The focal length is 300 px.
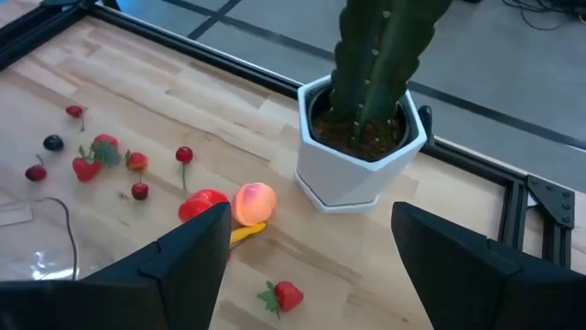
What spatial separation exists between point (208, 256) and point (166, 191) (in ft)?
1.222

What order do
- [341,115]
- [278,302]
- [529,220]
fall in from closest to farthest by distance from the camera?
[341,115] < [278,302] < [529,220]

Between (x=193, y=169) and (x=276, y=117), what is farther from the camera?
(x=276, y=117)

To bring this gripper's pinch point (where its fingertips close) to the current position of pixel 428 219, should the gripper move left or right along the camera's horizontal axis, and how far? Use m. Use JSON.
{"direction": "right", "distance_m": 0.030}

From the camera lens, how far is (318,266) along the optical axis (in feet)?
1.225

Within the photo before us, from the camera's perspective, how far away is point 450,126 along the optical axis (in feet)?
5.400

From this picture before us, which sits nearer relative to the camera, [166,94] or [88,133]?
[88,133]

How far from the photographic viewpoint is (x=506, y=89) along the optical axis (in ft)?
5.970

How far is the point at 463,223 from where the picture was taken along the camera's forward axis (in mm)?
409

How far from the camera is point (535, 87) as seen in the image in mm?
1831

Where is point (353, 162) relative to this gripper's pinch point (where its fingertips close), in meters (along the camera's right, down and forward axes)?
(0.049, -0.018, 0.179)

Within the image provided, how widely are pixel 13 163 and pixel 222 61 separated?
14.02 inches

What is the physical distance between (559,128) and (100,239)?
2192 mm

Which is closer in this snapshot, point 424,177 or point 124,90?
point 424,177

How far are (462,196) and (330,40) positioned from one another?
179.5cm

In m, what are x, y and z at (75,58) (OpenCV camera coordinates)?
(-0.408, -0.196, 0.558)

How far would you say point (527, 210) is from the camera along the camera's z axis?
419 millimetres

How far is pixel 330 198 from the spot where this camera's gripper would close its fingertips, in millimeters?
267

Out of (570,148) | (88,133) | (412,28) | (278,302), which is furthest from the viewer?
(570,148)

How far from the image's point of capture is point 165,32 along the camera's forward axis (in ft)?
1.920

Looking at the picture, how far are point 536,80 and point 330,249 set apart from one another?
2.199 meters

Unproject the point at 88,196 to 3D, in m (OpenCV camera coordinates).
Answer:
(-0.283, 0.048, 0.412)

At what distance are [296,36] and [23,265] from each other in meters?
1.950

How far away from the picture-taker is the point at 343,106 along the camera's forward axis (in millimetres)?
293

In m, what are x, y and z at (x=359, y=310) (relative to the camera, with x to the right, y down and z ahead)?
(0.079, 0.173, 0.348)

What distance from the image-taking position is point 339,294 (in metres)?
0.356

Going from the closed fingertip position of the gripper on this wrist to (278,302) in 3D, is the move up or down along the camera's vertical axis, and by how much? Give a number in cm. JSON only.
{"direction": "down", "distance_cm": 13.7}
